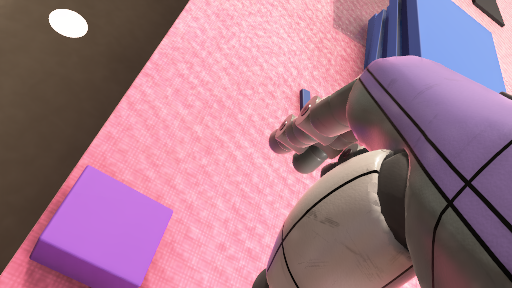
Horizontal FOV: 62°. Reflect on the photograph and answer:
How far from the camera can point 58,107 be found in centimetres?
124.3

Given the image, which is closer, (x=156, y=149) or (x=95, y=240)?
(x=95, y=240)

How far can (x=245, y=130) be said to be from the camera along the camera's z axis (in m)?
0.52

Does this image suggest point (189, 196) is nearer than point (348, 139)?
No

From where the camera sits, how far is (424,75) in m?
0.11

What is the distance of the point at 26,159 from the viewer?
112.2 cm

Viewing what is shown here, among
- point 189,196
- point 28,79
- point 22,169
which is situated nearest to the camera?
point 189,196

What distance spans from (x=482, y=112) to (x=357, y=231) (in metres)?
0.03

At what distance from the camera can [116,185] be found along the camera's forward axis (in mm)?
342

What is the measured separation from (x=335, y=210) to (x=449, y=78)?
0.04 meters

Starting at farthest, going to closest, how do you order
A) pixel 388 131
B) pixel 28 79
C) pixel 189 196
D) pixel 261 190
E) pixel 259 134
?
pixel 28 79, pixel 259 134, pixel 261 190, pixel 189 196, pixel 388 131

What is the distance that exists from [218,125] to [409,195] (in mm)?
430

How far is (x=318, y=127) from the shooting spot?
170 millimetres

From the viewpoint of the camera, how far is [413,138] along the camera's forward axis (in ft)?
0.29

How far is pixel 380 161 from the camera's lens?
0.298 feet

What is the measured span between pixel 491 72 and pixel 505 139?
0.72 m

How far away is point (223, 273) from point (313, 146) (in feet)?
0.79

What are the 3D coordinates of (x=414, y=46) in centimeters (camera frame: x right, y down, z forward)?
(22.8, -14.1, 60.9)

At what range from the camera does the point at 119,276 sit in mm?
310

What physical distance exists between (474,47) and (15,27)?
1266 millimetres

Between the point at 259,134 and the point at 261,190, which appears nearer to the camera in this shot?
the point at 261,190

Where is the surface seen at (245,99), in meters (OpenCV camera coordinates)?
(-0.014, -0.058, 0.548)

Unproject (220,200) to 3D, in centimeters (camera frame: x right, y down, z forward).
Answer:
(-3.8, 6.0, 45.1)
